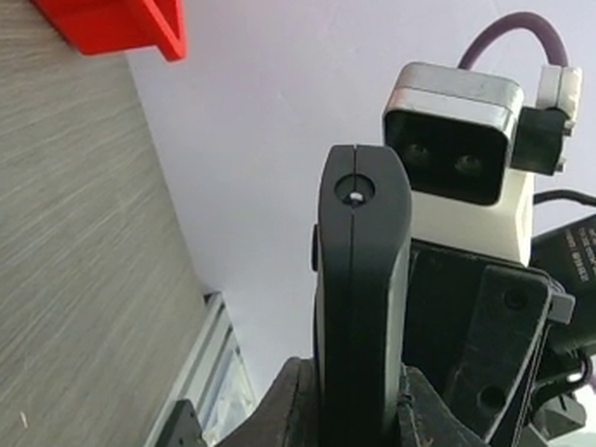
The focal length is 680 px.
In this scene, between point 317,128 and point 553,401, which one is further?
point 317,128

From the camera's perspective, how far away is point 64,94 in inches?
20.06

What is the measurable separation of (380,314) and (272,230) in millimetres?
666

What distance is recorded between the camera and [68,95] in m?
0.515

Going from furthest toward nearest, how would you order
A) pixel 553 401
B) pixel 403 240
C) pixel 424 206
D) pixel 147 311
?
pixel 147 311, pixel 553 401, pixel 424 206, pixel 403 240

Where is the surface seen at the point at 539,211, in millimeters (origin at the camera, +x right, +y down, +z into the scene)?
(266, -14, 728)

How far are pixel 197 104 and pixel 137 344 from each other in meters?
0.287

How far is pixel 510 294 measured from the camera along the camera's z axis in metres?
0.214

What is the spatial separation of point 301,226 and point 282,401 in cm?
64.1

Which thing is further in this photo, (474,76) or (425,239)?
(425,239)

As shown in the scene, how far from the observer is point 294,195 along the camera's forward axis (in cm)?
74.3

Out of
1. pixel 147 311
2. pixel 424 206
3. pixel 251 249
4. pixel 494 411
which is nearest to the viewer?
pixel 494 411

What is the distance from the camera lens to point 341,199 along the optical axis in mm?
96

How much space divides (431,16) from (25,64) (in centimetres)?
38.7

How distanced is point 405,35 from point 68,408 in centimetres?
47.4

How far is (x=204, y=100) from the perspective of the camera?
0.717 meters

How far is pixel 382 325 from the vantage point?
0.298 ft

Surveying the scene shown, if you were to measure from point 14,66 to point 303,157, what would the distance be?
1.096 ft

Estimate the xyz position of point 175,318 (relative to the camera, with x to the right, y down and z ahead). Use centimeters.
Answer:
(-10.9, 8.6, 62.1)

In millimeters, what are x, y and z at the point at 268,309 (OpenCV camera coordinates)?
(-33, 100, 786)

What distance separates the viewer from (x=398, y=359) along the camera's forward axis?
0.101 m

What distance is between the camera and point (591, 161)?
27.80 inches
